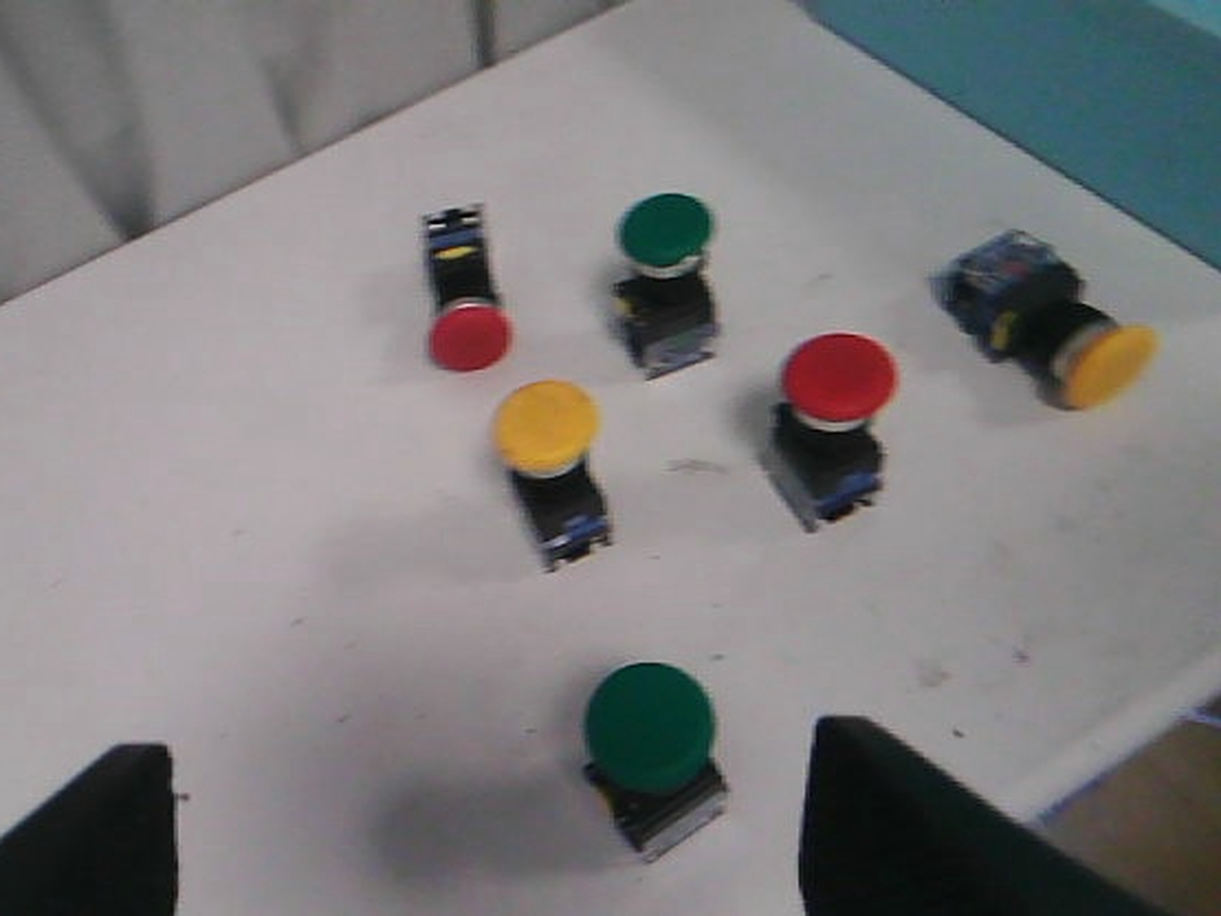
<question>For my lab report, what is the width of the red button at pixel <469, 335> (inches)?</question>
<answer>Maybe 1.4 inches.</answer>
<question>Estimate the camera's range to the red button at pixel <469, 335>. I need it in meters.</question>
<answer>Maybe 0.472 meters.</answer>
